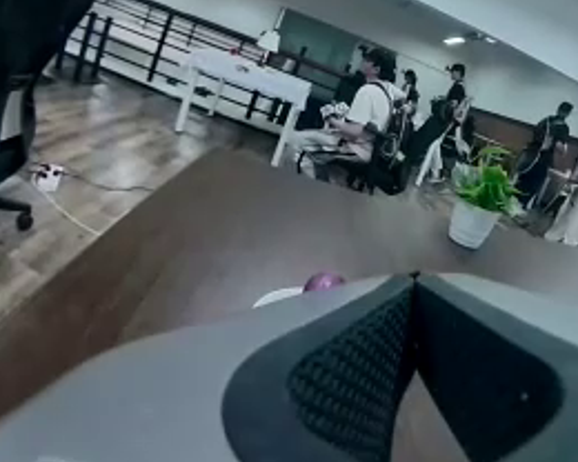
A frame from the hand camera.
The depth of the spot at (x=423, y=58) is 4186 mm.
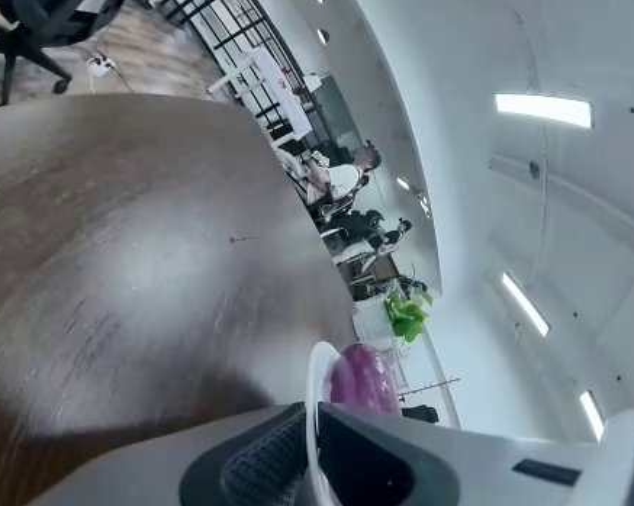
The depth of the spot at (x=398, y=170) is 4656 mm.
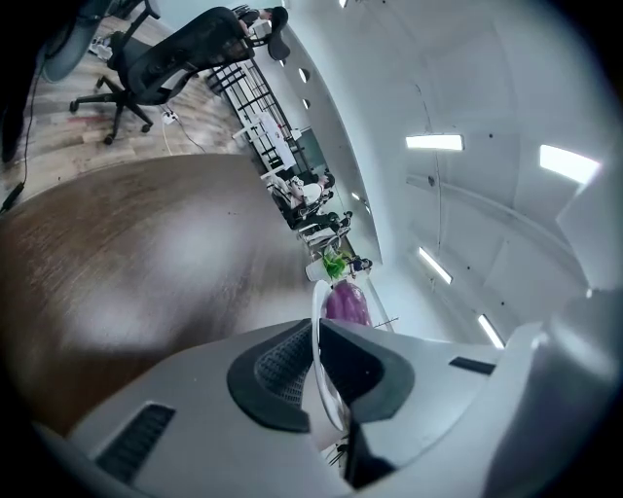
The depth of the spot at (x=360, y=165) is 3367 mm.
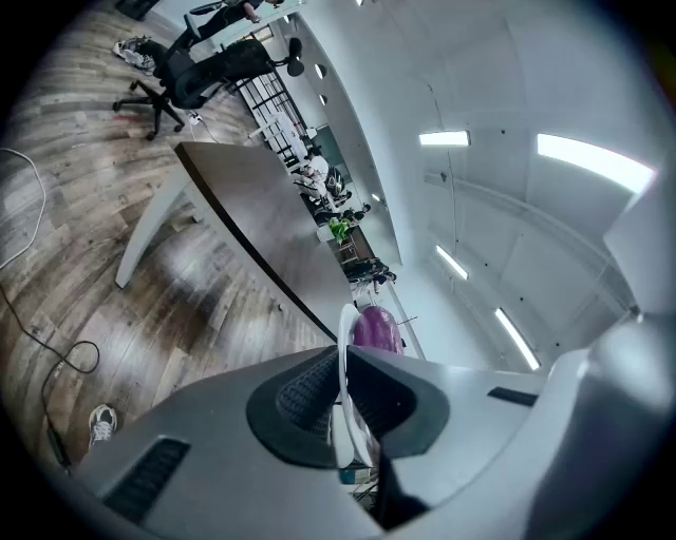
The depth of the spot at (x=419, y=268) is 5115 mm.
